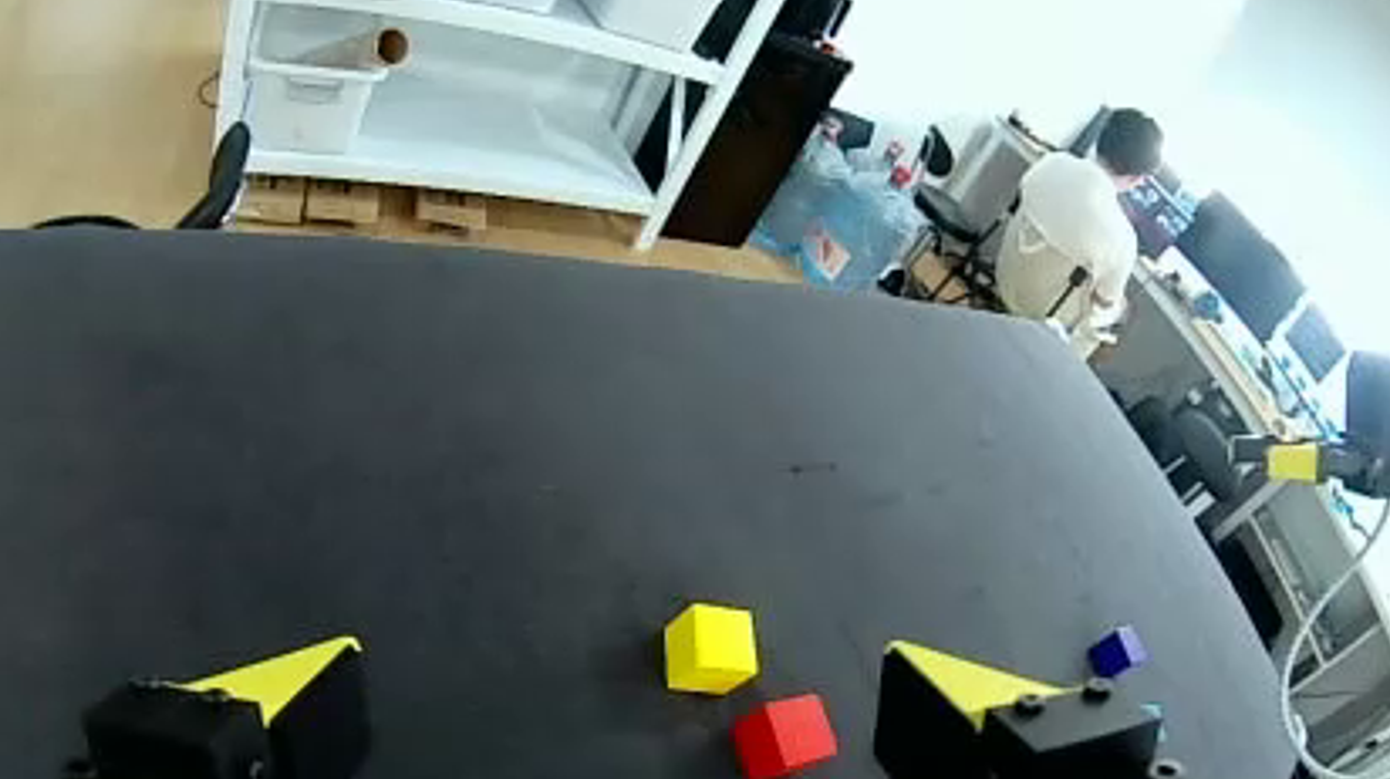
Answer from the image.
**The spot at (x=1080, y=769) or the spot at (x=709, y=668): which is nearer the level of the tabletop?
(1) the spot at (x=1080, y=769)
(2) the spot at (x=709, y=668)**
2

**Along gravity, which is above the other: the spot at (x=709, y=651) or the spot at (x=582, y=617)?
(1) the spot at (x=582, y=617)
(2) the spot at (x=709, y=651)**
2

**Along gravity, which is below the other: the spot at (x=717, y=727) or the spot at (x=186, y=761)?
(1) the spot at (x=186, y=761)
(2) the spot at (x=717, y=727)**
2

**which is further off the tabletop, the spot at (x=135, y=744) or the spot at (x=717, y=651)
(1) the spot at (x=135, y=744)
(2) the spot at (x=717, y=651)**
1

